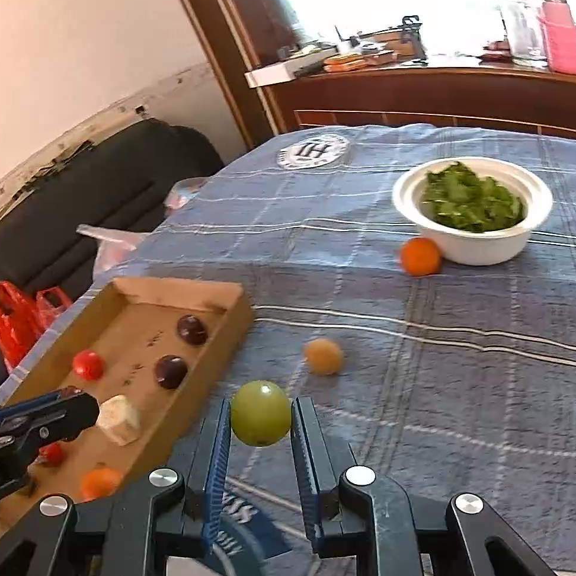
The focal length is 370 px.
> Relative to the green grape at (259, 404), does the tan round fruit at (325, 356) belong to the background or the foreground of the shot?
the background
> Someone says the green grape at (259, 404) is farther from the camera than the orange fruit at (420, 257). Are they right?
no
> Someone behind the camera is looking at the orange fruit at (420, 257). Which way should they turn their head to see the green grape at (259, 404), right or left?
left
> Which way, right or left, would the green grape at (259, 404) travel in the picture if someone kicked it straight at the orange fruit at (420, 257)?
right
